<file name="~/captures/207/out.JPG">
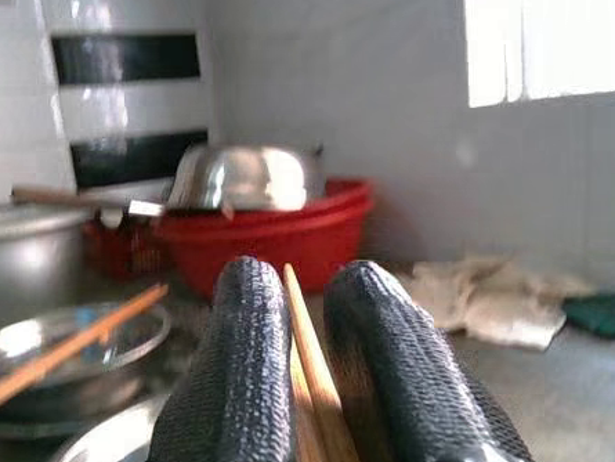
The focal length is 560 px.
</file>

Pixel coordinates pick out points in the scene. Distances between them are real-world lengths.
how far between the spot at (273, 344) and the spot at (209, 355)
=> 0.008 meters
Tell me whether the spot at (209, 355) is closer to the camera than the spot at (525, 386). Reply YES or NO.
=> YES
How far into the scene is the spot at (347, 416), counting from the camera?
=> 0.079 meters
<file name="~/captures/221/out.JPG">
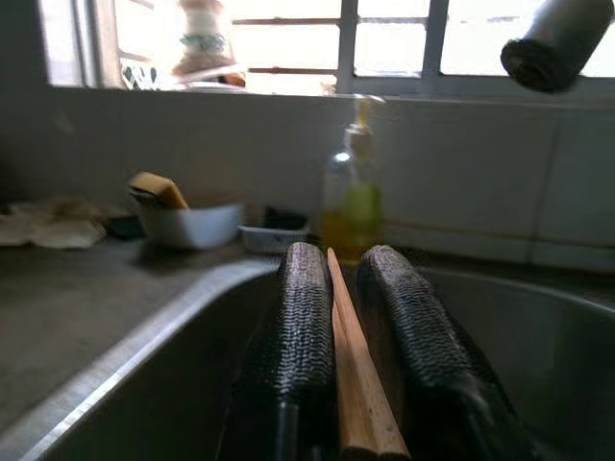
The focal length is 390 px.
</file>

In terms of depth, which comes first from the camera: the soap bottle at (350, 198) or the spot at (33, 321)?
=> The spot at (33, 321)
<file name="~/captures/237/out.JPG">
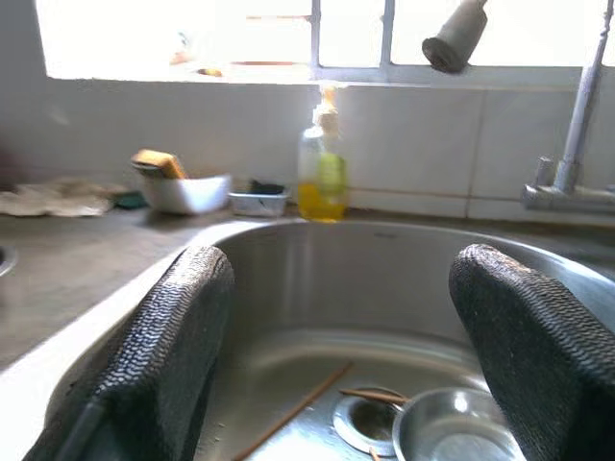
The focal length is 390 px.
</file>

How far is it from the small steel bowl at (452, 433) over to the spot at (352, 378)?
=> 0.143 meters
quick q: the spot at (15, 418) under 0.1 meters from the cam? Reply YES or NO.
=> NO
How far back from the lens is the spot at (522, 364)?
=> 0.072 meters
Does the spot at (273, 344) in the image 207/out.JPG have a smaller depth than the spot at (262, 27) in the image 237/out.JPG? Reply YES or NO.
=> YES
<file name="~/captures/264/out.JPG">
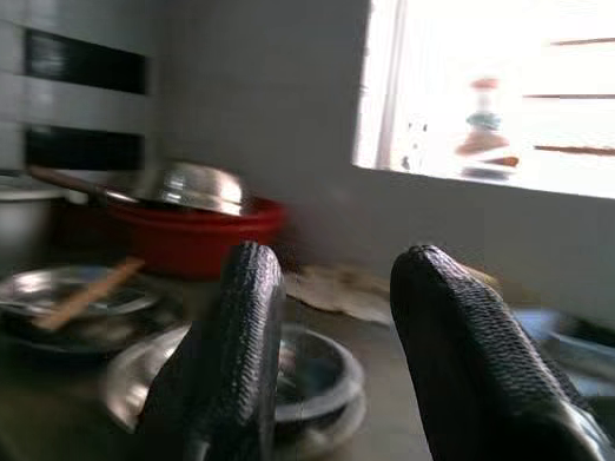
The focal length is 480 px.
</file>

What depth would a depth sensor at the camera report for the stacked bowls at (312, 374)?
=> 0.388 meters
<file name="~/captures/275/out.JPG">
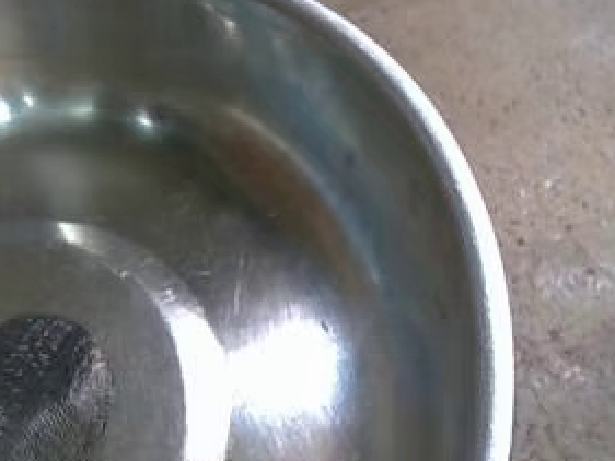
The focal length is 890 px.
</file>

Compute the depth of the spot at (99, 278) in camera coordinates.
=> 0.163 meters
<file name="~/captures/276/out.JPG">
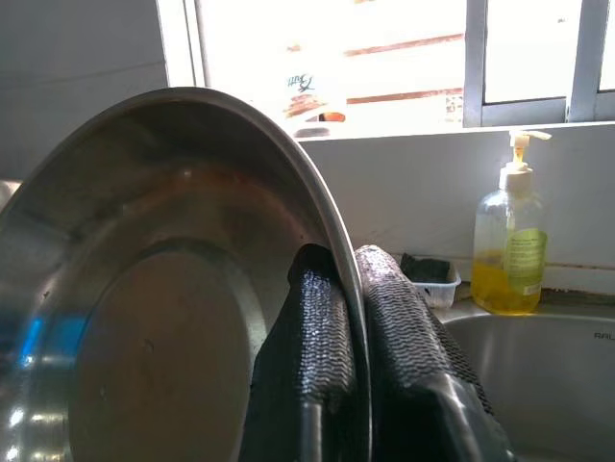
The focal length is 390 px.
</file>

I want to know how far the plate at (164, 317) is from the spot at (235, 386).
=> 0.044 meters
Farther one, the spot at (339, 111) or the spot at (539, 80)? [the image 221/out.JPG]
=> The spot at (339, 111)
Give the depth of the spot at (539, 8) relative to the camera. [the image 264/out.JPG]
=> 0.803 meters
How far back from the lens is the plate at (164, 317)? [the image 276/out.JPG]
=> 0.151 meters
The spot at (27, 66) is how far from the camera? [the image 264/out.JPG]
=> 0.961 meters
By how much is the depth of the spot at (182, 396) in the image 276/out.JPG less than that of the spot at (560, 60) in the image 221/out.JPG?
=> 0.086 meters
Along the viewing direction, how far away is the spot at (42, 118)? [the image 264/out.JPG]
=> 1.001 meters
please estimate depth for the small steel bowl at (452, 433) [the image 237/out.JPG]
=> 0.450 meters
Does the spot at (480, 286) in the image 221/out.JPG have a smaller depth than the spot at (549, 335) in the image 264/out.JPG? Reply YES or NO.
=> YES
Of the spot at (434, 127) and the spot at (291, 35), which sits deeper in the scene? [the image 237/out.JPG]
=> The spot at (291, 35)
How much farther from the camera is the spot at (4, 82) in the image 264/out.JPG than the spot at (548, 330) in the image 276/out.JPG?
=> 0.518 meters
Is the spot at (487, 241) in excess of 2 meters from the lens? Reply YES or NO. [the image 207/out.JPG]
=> NO
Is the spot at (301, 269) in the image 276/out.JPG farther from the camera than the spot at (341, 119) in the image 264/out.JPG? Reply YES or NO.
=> NO
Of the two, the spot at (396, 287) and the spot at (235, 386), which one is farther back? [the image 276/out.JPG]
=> The spot at (235, 386)
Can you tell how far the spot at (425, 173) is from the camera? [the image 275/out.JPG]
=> 0.127 meters
